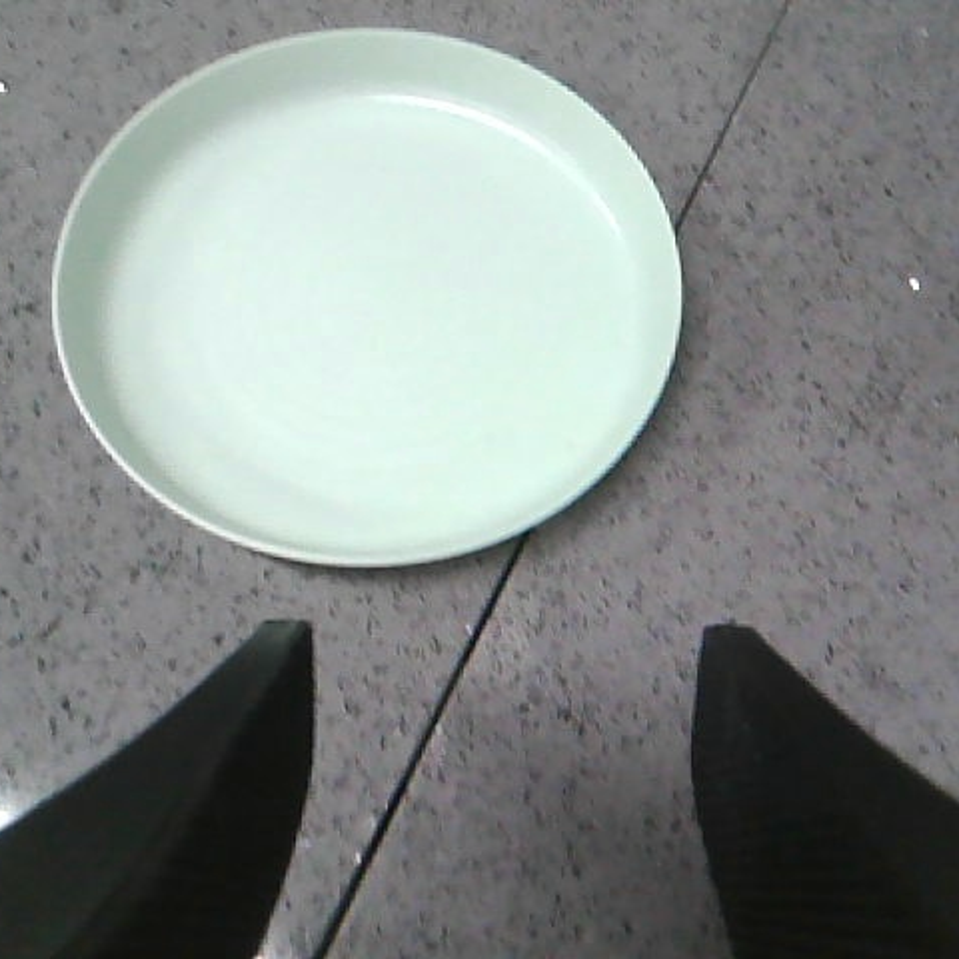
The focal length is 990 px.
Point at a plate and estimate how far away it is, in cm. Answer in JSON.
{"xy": [368, 280], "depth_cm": 30.9}
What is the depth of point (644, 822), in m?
0.248
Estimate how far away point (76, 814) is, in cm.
7.5
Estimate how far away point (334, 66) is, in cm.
33.1
